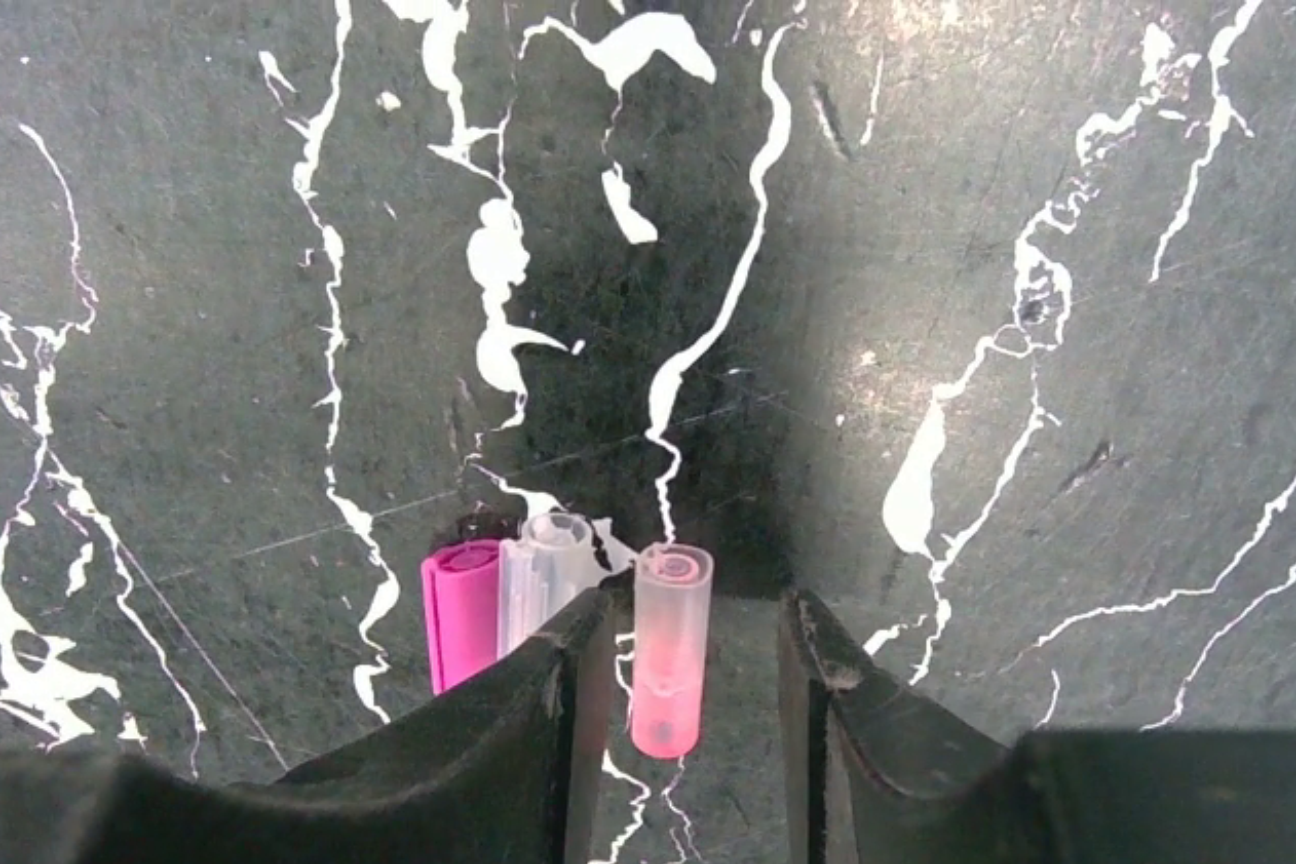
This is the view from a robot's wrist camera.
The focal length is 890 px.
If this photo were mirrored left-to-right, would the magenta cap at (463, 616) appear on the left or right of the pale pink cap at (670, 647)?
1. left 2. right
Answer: 2
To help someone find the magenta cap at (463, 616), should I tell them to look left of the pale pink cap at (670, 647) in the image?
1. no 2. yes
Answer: 2
